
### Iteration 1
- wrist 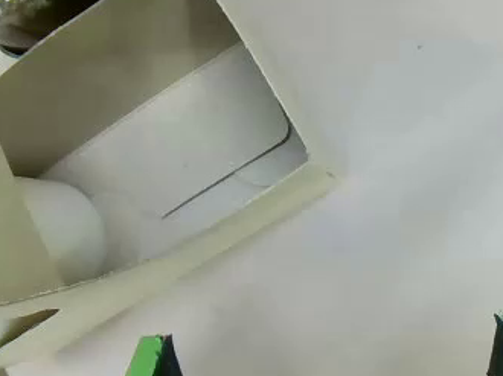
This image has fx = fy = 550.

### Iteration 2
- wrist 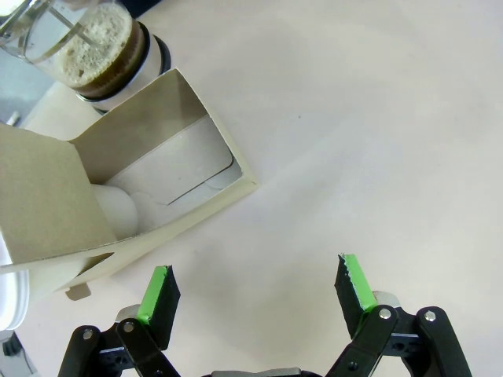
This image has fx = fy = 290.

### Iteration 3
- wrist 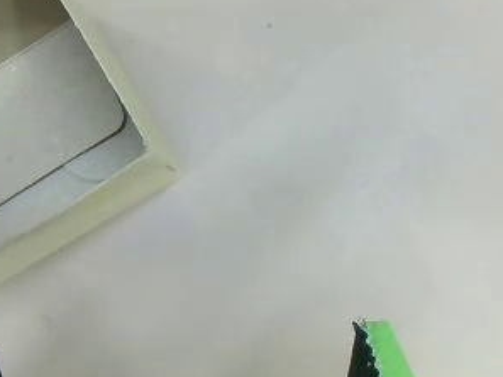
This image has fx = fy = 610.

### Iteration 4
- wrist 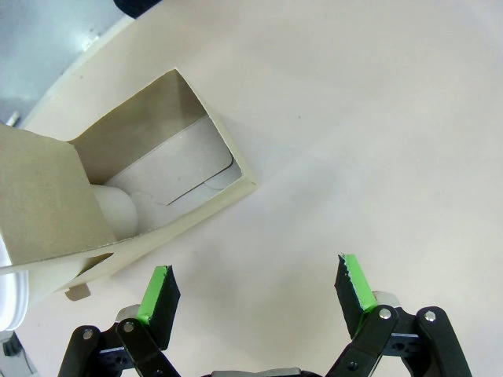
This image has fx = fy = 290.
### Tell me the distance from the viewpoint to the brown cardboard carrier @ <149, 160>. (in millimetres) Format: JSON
{"answer_mm": 261}

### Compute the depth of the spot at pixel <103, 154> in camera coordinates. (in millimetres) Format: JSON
{"answer_mm": 211}

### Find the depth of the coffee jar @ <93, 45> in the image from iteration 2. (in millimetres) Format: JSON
{"answer_mm": 175}

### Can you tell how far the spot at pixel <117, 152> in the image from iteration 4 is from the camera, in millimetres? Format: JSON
{"answer_mm": 222}

